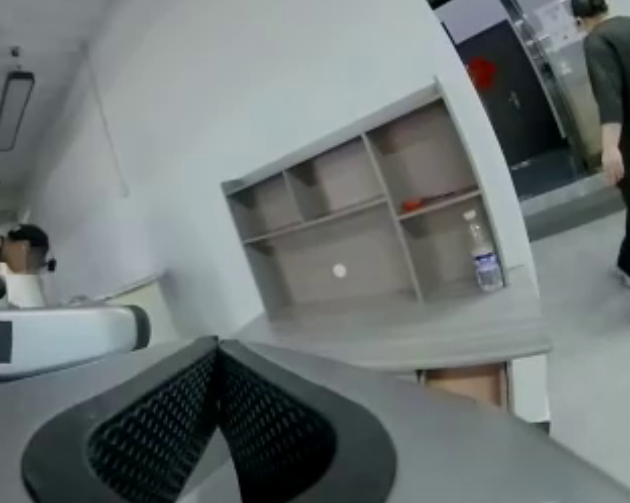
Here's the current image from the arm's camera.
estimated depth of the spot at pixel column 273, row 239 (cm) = 130.7
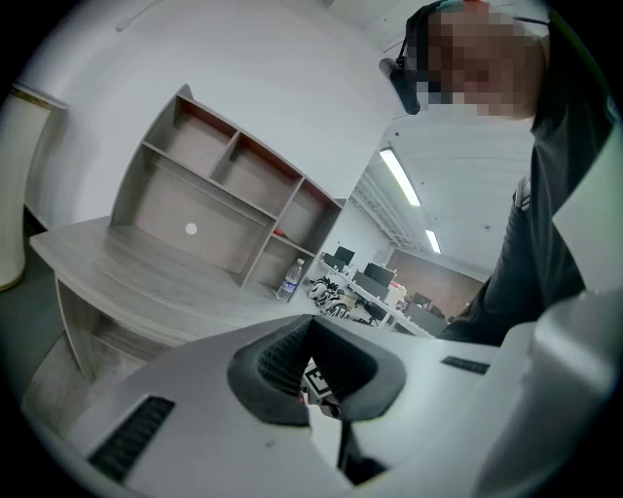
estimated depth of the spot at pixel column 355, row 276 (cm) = 299.9
